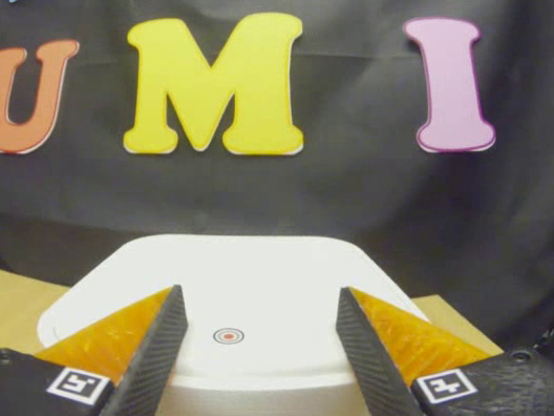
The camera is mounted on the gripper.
<question>Estimate how far from the lens the surface at column 143, row 65 is.
[a] 57.1 centimetres
[b] 105.5 centimetres
[c] 360.1 centimetres
[d] 194.9 centimetres</question>
<answer>[a]</answer>
<question>Distance of the surface at column 492, row 243 from the lens?
[a] 137.9 centimetres
[b] 63.6 centimetres
[c] 93.7 centimetres</question>
<answer>[b]</answer>
<question>What depth would a depth sensor at the camera report for the surface at column 59, row 253?
[a] 110.5 centimetres
[b] 187.3 centimetres
[c] 38.4 centimetres
[d] 65.1 centimetres</question>
<answer>[d]</answer>
<question>Say the depth of the surface at column 428, row 344.
[a] 6.4 centimetres
[b] 10.3 centimetres</question>
<answer>[b]</answer>
<question>Relative to the camera, is the surface at column 276, row 230 nearer than the surface at column 398, row 379?
[a] Yes
[b] No</question>
<answer>[b]</answer>
<question>Let me know the depth of the surface at column 437, row 348.
[a] 3.8 centimetres
[b] 2.4 centimetres
[c] 9.9 centimetres
[d] 6.2 centimetres</question>
<answer>[c]</answer>
<question>how far is the surface at column 59, row 253 from the surface at column 143, row 65 in real life
[a] 51.3 centimetres
[b] 14.6 centimetres
[c] 27.3 centimetres</question>
<answer>[a]</answer>
